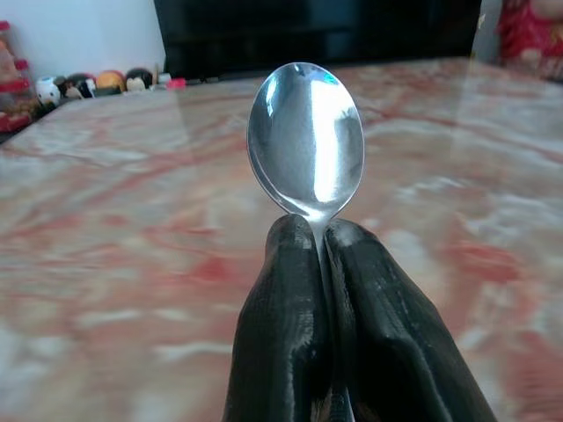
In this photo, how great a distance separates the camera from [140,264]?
0.252 metres

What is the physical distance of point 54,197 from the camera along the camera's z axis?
1.183ft

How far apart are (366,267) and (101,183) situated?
0.375 m

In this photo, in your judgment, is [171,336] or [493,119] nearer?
[171,336]

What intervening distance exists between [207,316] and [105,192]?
0.724 ft

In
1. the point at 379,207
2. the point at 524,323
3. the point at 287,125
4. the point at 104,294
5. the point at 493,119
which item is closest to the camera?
the point at 287,125

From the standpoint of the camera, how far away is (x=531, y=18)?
1101mm

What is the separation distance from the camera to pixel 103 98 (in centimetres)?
78.0

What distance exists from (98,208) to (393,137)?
1.025ft

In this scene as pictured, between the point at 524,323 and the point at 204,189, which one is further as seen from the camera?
the point at 204,189

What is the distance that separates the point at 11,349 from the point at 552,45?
4.898 feet

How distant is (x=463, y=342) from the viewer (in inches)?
6.78

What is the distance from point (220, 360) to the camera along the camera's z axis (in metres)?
0.179

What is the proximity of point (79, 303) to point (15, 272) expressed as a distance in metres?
0.079

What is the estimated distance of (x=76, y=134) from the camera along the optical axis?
1.750ft

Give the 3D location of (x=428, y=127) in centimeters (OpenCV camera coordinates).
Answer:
(16.9, -9.8, 40.7)

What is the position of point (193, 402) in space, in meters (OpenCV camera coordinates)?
(-0.041, 0.087, 0.161)

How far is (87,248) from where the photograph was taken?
276mm

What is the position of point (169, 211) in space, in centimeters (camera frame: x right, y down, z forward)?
(-9.9, 0.0, 30.8)

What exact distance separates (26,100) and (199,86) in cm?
78.8

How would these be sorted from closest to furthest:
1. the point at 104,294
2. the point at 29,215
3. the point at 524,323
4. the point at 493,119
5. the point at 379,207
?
the point at 524,323
the point at 104,294
the point at 379,207
the point at 29,215
the point at 493,119

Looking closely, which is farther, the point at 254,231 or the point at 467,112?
the point at 467,112

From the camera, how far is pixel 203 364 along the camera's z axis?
0.178m
